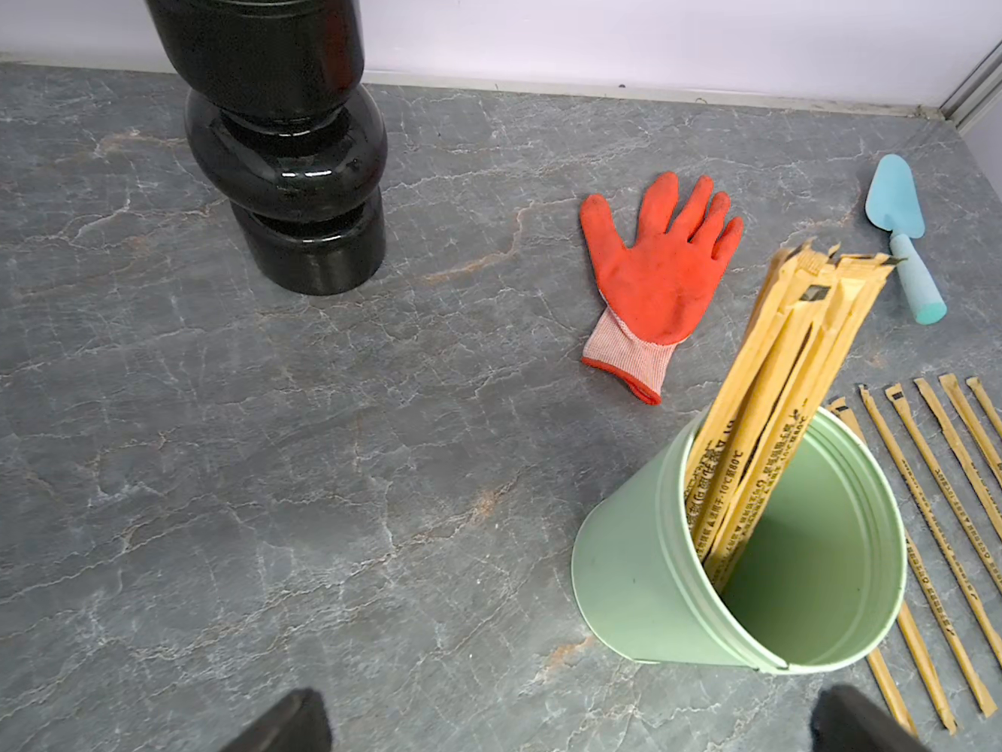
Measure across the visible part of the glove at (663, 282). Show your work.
Real size ≈ 11.3 cm
Edge pixels: (586, 244), (709, 305)
Size in the image = √((709 − 586)² + (305 − 244)²) = 137 px
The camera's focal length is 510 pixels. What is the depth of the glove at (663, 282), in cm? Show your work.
Distance from the camera = focal length × real size ÷ size in the image = 510 × 11.3 ÷ 137 = 42.1 cm
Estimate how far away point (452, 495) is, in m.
0.329
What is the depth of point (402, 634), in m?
0.293
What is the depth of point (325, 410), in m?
0.329
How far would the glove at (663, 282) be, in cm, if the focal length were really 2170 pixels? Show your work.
Distance from the camera = focal length × real size ÷ size in the image = 2170 × 11.3 ÷ 137 = 179.0 cm
